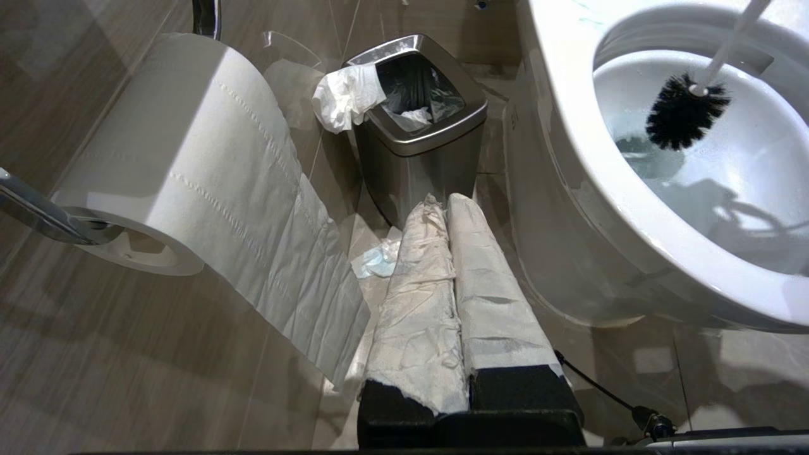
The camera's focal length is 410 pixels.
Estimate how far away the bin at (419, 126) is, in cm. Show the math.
Actual size ≈ 23.1 cm
Opposite edges: (357, 147), (487, 104)
Apparent size = sqrt((487 - 357)^2 + (147 - 104)^2) = 137 px
Distance = focal length * actual size / apparent size = 410 * 23.1 / 137 = 69.1 cm
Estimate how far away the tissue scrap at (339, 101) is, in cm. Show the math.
Actual size ≈ 10.8 cm
Opposite edges: (314, 110), (381, 87)
Apparent size = sqrt((381 - 314)^2 + (110 - 87)^2) = 71 px
Distance = focal length * actual size / apparent size = 410 * 10.8 / 71 = 62.4 cm
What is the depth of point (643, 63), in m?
0.577
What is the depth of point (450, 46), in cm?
108.5
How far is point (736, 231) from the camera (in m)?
0.510
